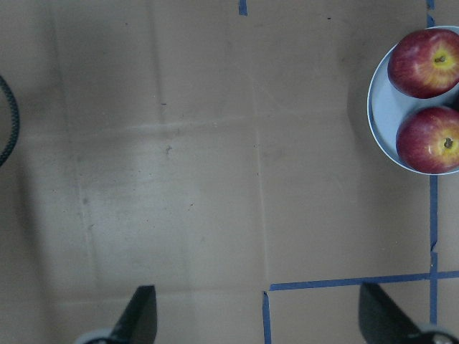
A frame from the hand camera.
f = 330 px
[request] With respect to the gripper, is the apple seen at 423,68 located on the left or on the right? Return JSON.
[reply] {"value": "right"}
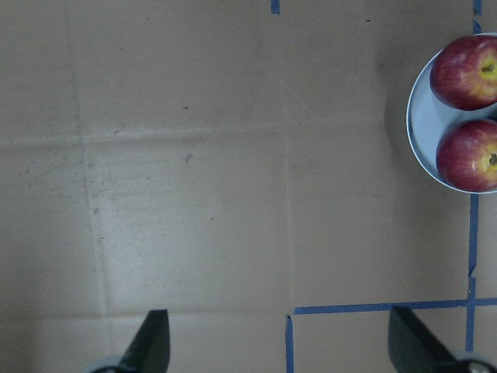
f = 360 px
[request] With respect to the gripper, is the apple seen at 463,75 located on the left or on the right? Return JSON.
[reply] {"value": "right"}
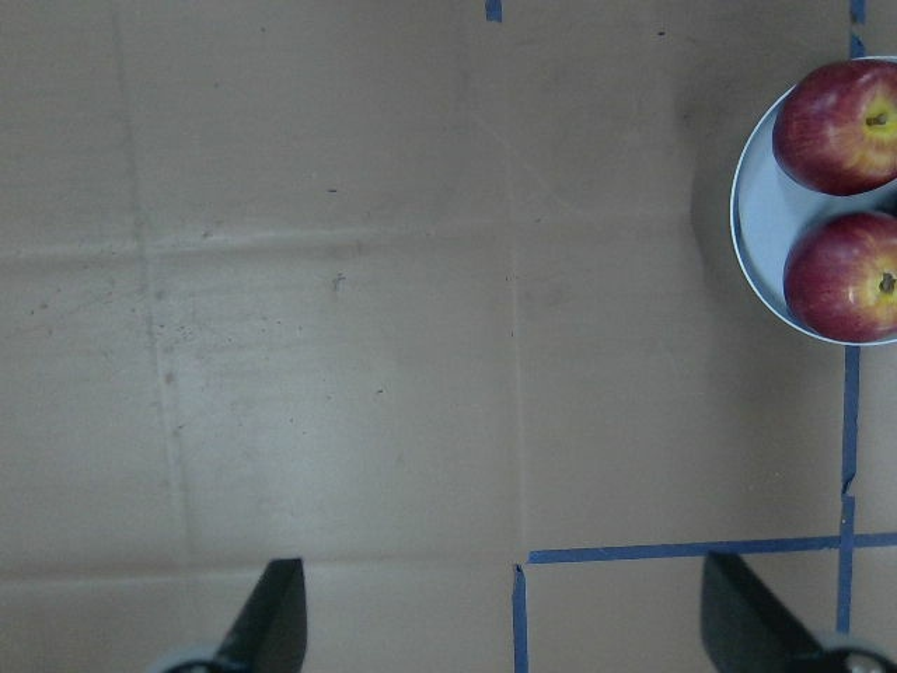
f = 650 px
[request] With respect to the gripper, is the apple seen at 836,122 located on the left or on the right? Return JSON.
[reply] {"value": "right"}
